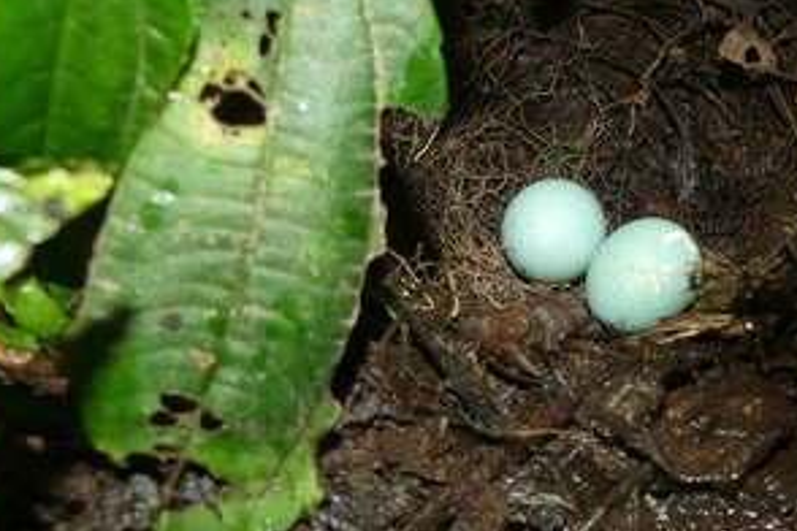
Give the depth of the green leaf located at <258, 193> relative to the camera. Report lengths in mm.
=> roughly 261mm
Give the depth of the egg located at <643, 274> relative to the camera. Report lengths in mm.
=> roughly 329mm
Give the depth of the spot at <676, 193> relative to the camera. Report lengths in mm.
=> roughly 371mm
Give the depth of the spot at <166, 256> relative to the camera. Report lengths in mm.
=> roughly 258mm
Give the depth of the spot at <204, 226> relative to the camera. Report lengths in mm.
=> roughly 260mm
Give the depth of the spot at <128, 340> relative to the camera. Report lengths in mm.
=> roughly 258mm
